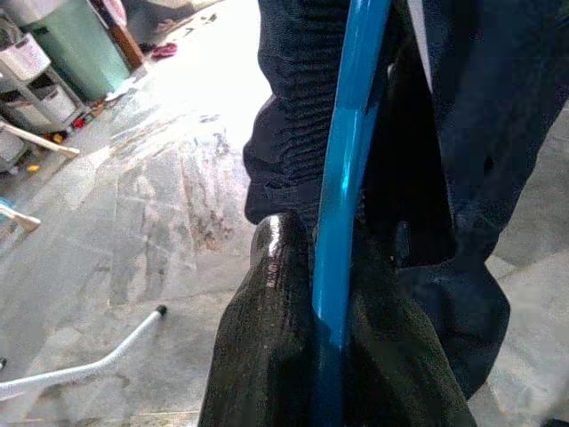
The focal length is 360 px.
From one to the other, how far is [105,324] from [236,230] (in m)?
0.477

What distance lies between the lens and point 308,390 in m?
0.057

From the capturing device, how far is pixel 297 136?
0.482 feet

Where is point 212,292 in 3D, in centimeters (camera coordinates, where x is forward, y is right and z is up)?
(103.3, -21.4, -23.0)

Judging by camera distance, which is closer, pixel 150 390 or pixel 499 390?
pixel 499 390

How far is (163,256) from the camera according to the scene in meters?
1.194

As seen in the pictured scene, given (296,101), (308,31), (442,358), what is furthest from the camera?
(296,101)

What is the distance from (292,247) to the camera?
0.242 feet

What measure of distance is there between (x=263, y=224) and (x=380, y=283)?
3.2 centimetres

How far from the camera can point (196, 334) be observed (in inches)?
37.90

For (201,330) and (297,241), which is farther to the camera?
(201,330)

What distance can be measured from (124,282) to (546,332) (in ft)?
3.737

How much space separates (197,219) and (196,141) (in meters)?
0.501

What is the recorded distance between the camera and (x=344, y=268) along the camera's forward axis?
65 mm

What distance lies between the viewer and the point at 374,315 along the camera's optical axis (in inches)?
2.40

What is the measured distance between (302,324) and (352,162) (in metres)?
0.031

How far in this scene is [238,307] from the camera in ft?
0.214

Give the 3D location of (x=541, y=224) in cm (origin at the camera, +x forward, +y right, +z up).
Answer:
(89.2, 62.1, -3.3)

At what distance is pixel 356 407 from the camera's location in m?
0.057

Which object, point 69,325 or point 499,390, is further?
point 69,325

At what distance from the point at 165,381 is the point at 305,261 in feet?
3.234

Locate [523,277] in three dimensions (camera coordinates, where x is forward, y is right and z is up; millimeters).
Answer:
(832, 537, -153)

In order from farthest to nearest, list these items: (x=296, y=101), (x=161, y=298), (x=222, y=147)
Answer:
1. (x=222, y=147)
2. (x=161, y=298)
3. (x=296, y=101)
